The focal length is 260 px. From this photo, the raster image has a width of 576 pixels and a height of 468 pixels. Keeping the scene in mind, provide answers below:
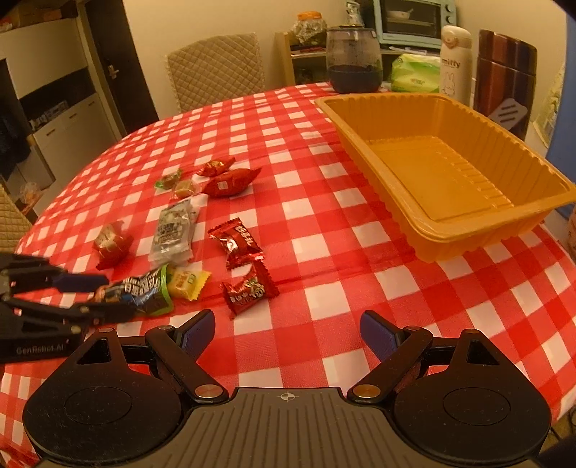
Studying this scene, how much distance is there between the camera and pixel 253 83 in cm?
105.2

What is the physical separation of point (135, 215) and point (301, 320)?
0.259 m

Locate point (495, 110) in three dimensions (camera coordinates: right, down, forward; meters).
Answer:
(0.310, -0.206, 0.268)

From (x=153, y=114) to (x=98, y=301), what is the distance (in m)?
3.173

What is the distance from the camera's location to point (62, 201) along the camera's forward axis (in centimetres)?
41.7

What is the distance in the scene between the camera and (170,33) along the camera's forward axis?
95.2cm

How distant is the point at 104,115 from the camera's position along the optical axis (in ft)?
7.464

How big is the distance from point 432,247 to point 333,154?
0.665ft

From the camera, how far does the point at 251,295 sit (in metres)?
0.187

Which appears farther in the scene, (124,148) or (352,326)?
(124,148)

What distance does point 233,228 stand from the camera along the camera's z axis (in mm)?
242

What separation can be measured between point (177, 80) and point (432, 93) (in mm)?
1098

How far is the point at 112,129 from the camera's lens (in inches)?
96.37

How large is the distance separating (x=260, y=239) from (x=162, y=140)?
402 mm

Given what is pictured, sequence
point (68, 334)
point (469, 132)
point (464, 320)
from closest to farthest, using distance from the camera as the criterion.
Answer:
point (68, 334)
point (464, 320)
point (469, 132)

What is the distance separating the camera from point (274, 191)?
0.953 ft

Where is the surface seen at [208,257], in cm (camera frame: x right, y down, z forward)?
(-7.0, 0.8, 23.6)

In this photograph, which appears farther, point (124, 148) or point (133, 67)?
point (133, 67)

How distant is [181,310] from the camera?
0.200 m

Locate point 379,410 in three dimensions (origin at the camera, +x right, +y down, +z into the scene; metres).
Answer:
(0.021, 0.036, 0.050)

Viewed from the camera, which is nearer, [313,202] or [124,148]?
[313,202]

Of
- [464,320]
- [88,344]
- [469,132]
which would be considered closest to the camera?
[88,344]

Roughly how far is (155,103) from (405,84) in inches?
51.87
